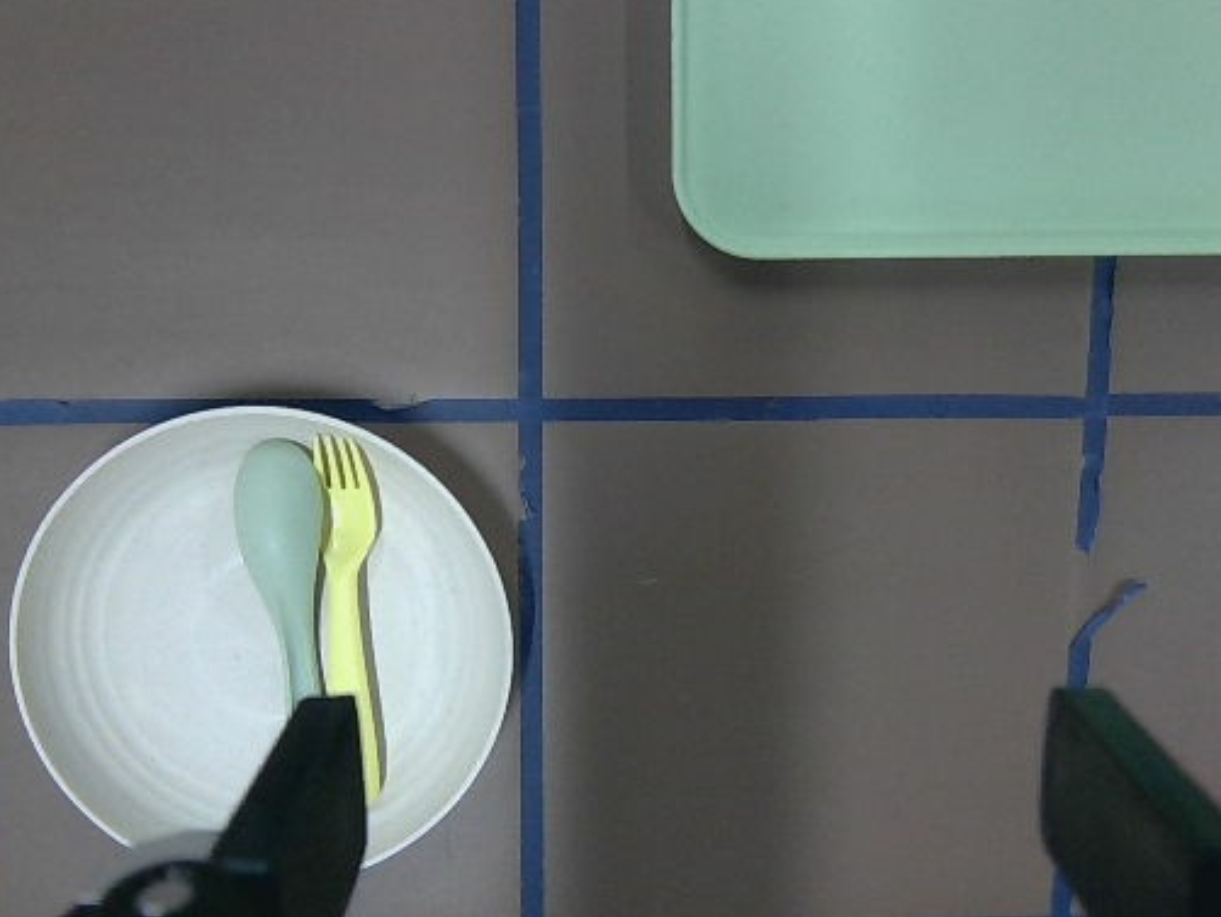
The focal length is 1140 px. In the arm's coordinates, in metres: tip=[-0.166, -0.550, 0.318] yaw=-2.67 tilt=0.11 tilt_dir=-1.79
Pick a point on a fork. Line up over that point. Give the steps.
Fork: pixel (341, 460)
Where the gripper would land: (608, 448)
Gap right in the picture: about -0.108 m
Gap up in the picture: about -0.001 m
Picture right, in the arm's axes = (cos(yaw), sin(yaw)) = (cos(-2.67), sin(-2.67)) = (-0.891, -0.454)
Picture up, in the arm's axes = (-sin(yaw), cos(yaw)) = (0.454, -0.891)
Move = gap right * picture right + gap up * picture up = -0.108 * (-0.891, -0.454) + (-0.001) * (0.454, -0.891) = (0.096, 0.050) m
Target = tip + move = (-0.166, -0.550) + (0.096, 0.050) = (-0.070, -0.500) m
Distance to move = sqrt(0.096^2 + 0.050^2) = 0.108 m
Lined up before the move (within 0.02 m)? 0.108 >= 0.02, so no
